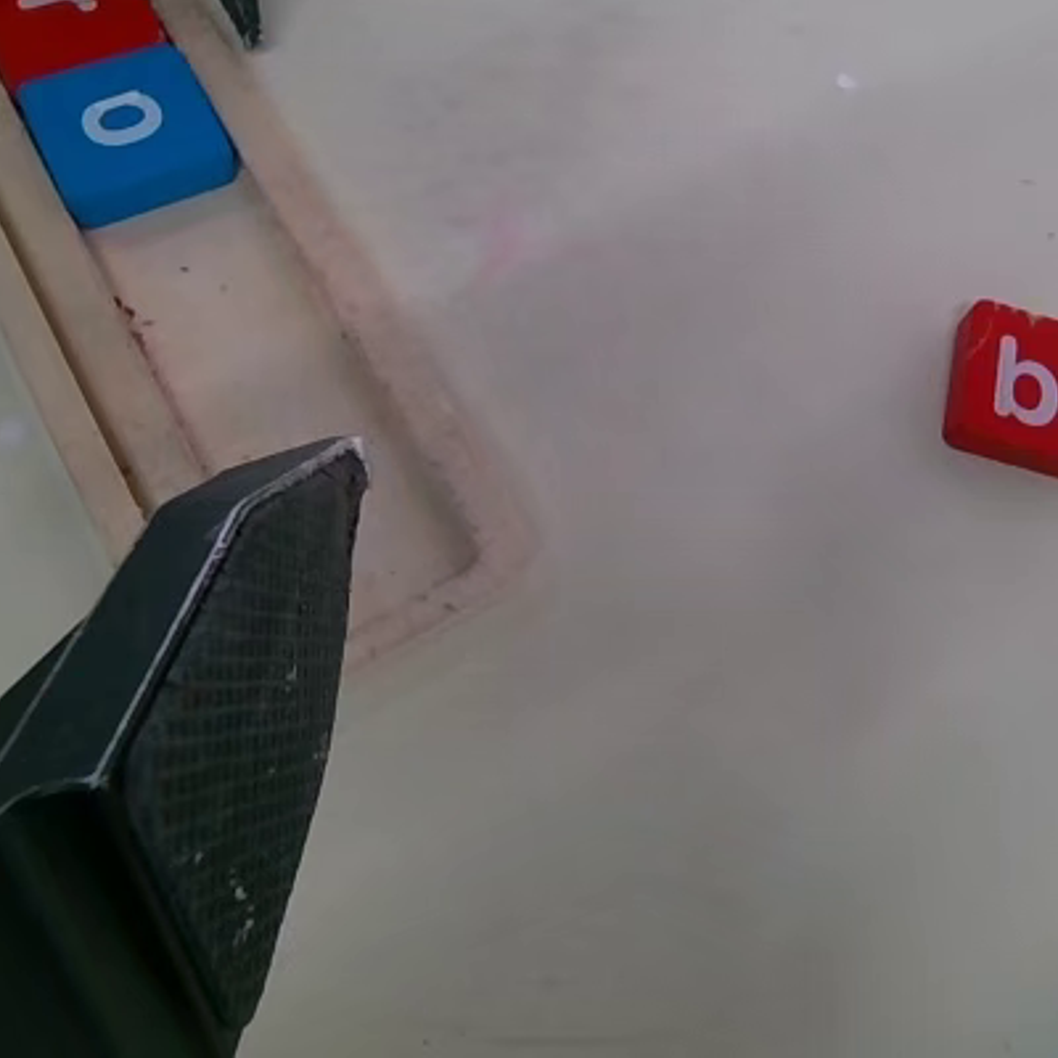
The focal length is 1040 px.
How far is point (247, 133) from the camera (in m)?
0.22
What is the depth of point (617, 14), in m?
0.25
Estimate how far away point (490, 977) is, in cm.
14.4
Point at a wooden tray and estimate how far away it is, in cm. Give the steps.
Pixel: (197, 337)
Endpoints: (32, 395), (334, 209)
Size in the image = sqrt((334 - 32)^2 + (395 - 209)^2) = 355 px
Physical size ≈ 6.6 cm
Depth = focal length * physical size / size in the image = 1040 * 6.6 / 355 = 19.3 cm
